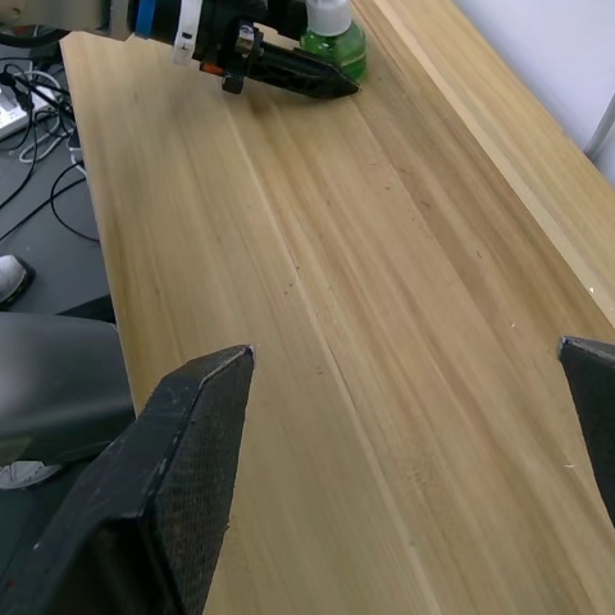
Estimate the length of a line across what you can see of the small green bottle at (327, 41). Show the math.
Actual size ~ 4.4 cm
Edge pixels: (300, 41), (365, 41)
Size in pixels = 365 - 300 = 65 px
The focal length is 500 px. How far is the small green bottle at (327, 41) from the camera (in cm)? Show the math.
Depth = focal length * actual size / size in pixels = 500 * 4.4 / 65 = 33.8 cm
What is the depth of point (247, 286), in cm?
28.7
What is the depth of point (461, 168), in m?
0.316
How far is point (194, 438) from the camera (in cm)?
7.0
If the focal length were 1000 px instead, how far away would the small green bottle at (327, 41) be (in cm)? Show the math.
Depth = focal length * actual size / size in pixels = 1000 * 4.4 / 65 = 67.7 cm
